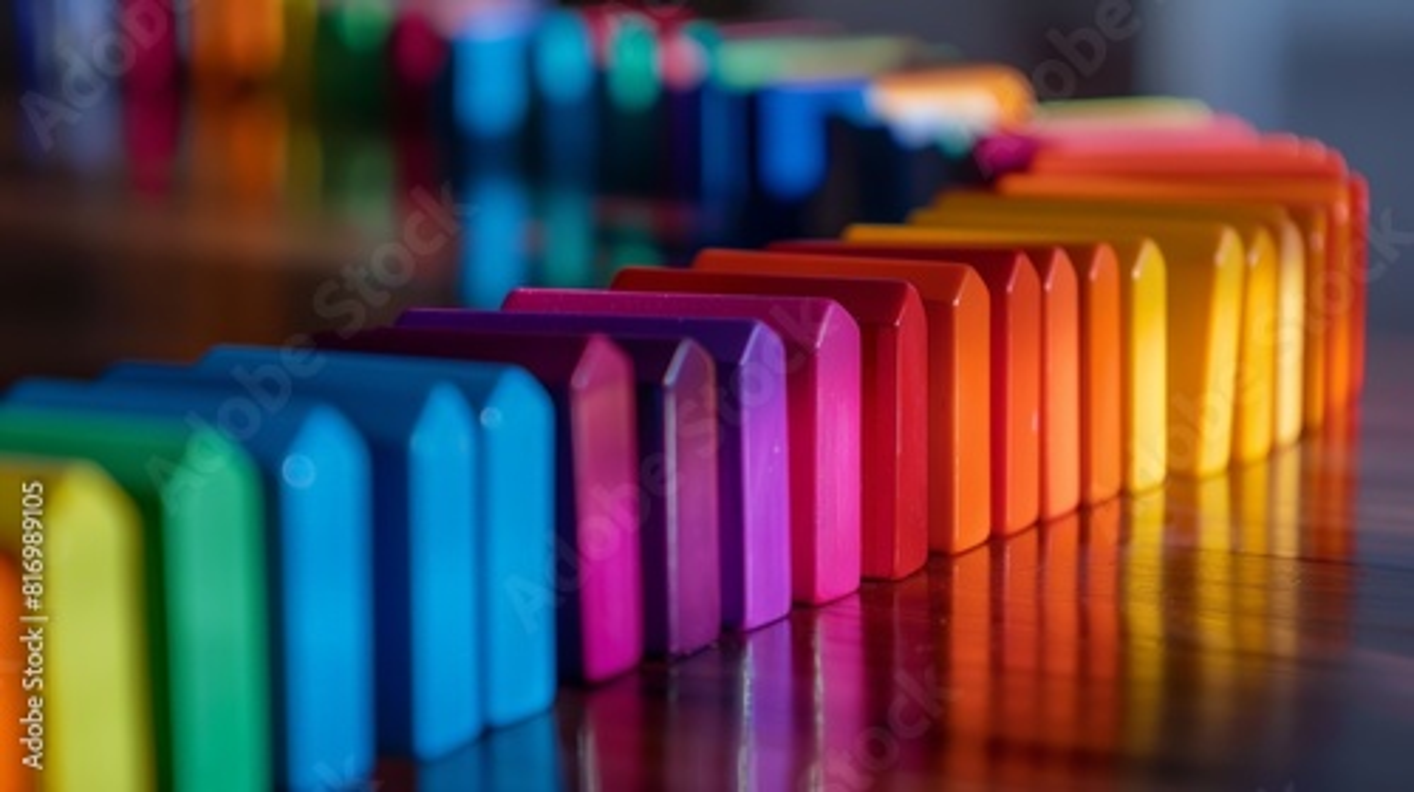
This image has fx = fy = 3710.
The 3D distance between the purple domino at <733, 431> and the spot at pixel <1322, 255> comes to eighteen centimetres.
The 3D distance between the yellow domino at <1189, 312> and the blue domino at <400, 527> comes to eighteen centimetres.
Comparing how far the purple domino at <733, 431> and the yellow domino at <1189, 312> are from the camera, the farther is the yellow domino.
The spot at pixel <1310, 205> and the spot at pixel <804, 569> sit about seventeen centimetres from each other.
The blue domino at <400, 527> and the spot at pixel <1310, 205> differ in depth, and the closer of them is the blue domino at <400, 527>.
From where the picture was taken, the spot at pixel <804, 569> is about forty-six centimetres away.
